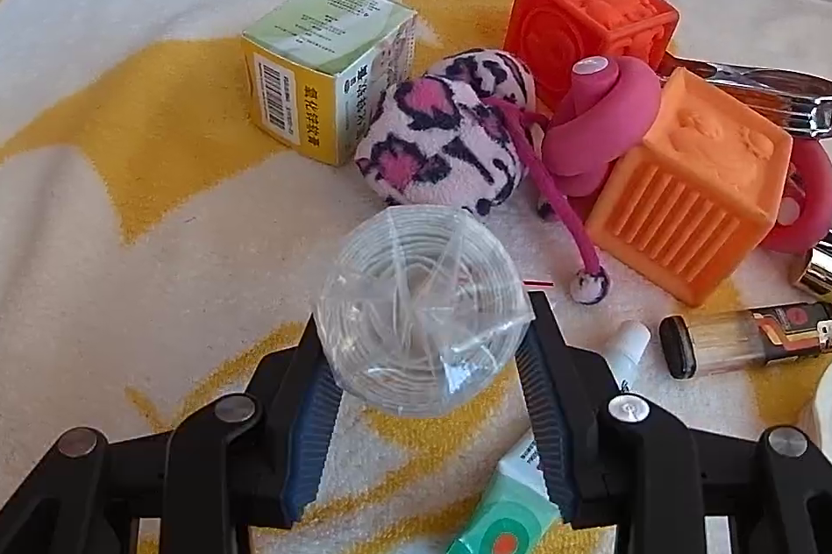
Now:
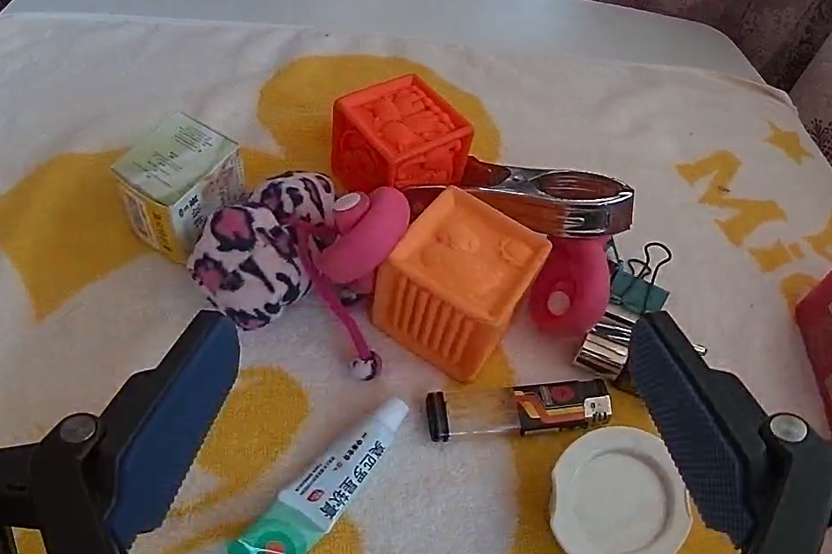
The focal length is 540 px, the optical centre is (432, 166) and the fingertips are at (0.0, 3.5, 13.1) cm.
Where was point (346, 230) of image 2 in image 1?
[588, 104]
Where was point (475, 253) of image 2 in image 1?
[723, 142]
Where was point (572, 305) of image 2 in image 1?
[803, 213]
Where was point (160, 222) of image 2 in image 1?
[315, 100]
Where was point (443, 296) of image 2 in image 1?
[706, 187]
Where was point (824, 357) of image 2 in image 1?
out of view
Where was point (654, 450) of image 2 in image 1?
out of view
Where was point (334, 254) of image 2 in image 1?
[570, 134]
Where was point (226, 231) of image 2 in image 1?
[421, 105]
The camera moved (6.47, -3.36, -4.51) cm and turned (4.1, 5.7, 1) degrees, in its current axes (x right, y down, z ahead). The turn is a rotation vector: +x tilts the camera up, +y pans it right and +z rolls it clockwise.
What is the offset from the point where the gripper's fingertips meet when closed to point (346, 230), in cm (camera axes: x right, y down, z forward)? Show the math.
Same point in image 1: (588, 104)
Lens distortion: small
With the camera's turn undone = (588, 104) rotated by (-4.1, -5.7, -1) degrees = (530, 142)
Disparity in x = 530 − 346 = 184 px
Pixels from centre = 530 − 432 = 98 px
Depth = (focal length × move right − pixels from centre × move ahead) ÷ disparity = (540 × 6.47 − 98 × (-4.51)) ÷ 184 = (3493.8 − (-441.98)) ÷ 184 = 3935.78 ÷ 184 = 21.4 cm
Right of the camera = (x − centre x) × depth ÷ focal length = (346 − 432) × 21.4 ÷ 540 = -3.4 cm
Down from the camera = (y − centre y) × depth ÷ focal length = (230 − 166) × 21.4 ÷ 540 = 2.5 cm
From the fingertips = (right, down, depth) − fingertips = (-3.4, 2.5, 21.4) − (0.0, 3.5, 13.1) = (-3.4, -1.0, 8.3) cm
Between the fingers? no
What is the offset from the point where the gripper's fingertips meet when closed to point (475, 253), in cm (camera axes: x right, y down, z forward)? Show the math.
Same point in image 1: (723, 142)
Lens distortion: too large to triangulate
Estimated depth ≈ 21.9 cm
Right of the camera = (x − centre x) × depth ÷ focal length = (475 − 432) × 21.9 ÷ 540 = 1.7 cm
Down from the camera = (y − centre y) × depth ÷ focal length = (253 − 166) × 21.9 ÷ 540 = 3.5 cm
From the fingertips = (right, down, depth) − fingertips = (1.7, 3.5, 21.9) − (0.0, 3.5, 13.1) = (1.7, 0.0, 8.8) cm
Between the fingers? no
